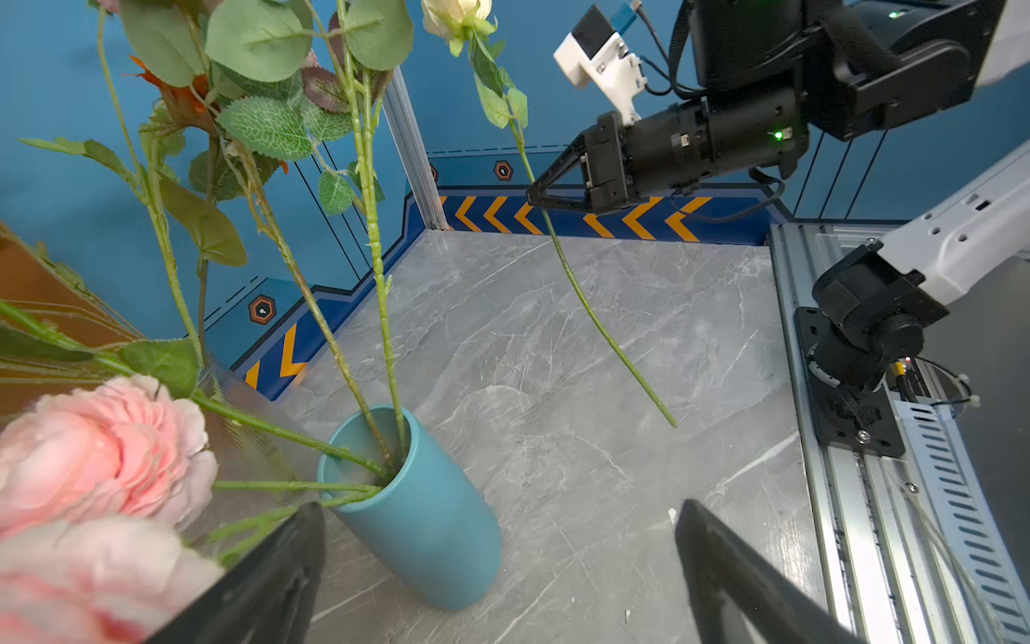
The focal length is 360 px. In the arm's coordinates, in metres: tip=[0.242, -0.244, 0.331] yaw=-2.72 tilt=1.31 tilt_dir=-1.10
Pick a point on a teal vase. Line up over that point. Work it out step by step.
Teal vase: at (427, 526)
Going straight down, the gripper lands: below the picture
Gap right in the picture ~ -0.085 m
Gap up in the picture ~ 0.062 m
Picture right, in the arm's axes = (cos(yaw), sin(yaw)) = (cos(-2.72), sin(-2.72)) = (-0.912, -0.409)
Picture up, in the arm's axes = (-sin(yaw), cos(yaw)) = (0.409, -0.912)
Move = gap right * picture right + gap up * picture up = -0.085 * (-0.912, -0.409) + 0.062 * (0.409, -0.912) = (0.103, -0.022) m
New position = tip + move = (0.242, -0.244) + (0.103, -0.022) = (0.345, -0.266) m
Length of the move = sqrt(0.103**2 + (-0.022)**2) = 0.105 m
Lined up already (within 0.02 m)? 0.105 >= 0.02, so no
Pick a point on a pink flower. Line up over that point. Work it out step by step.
Pink flower: at (105, 450)
Going straight down, the gripper lands: below the picture
Gap right in the picture ~ -0.147 m
Gap up in the picture ~ 0.034 m
Picture right, in the arm's axes = (cos(yaw), sin(yaw)) = (cos(-2.72), sin(-2.72)) = (-0.912, -0.409)
Picture up, in the arm's axes = (-sin(yaw), cos(yaw)) = (0.409, -0.912)
Move = gap right * picture right + gap up * picture up = -0.147 * (-0.912, -0.409) + 0.034 * (0.409, -0.912) = (0.148, 0.029) m
New position = tip + move = (0.242, -0.244) + (0.148, 0.029) = (0.390, -0.215) m
Length of the move = sqrt(0.148**2 + 0.029**2) = 0.151 m
Lined up already (within 0.02 m)? 0.151 >= 0.02, so no
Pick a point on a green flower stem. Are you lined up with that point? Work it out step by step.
Green flower stem: at (645, 385)
Going straight down, the gripper lands: below the picture
Gap right in the picture ~ 0.132 m
Gap up in the picture ~ 0.255 m
Picture right, in the arm's axes = (cos(yaw), sin(yaw)) = (cos(-2.72), sin(-2.72)) = (-0.912, -0.409)
Picture up, in the arm's axes = (-sin(yaw), cos(yaw)) = (0.409, -0.912)
Move = gap right * picture right + gap up * picture up = 0.132 * (-0.912, -0.409) + 0.255 * (0.409, -0.912) = (-0.016, -0.287) m
New position = tip + move = (0.242, -0.244) + (-0.016, -0.287) = (0.226, -0.531) m
Length of the move = sqrt((-0.016)**2 + (-0.287)**2) = 0.287 m
Lined up (within 0.02 m)? 0.287 >= 0.02, so no
